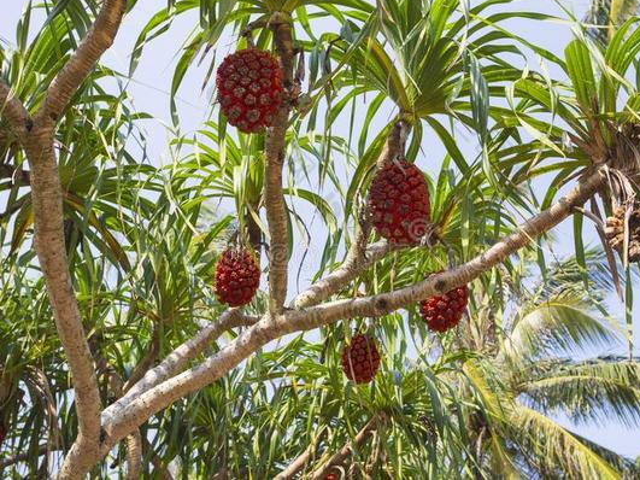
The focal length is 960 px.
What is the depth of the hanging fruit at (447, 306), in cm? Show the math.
Edges: (419, 313), (468, 294)
Real size ≈ 14.3 cm
Size in pixels = sqrt((468 - 419)^2 + (313 - 294)^2) = 53 px
Depth = focal length * real size / size in pixels = 960 * 14.3 / 53 = 259.0 cm
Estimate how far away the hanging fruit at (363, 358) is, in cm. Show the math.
Edges: (360, 333), (360, 384)
Real size ≈ 15.6 cm
Size in pixels = 384 - 333 = 51 px
Depth = focal length * real size / size in pixels = 960 * 15.6 / 51 = 293.6 cm
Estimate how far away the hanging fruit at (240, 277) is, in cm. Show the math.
Edges: (234, 248), (234, 307)
Real size ≈ 16.6 cm
Size in pixels = 307 - 248 = 59 px
Depth = focal length * real size / size in pixels = 960 * 16.6 / 59 = 270.1 cm
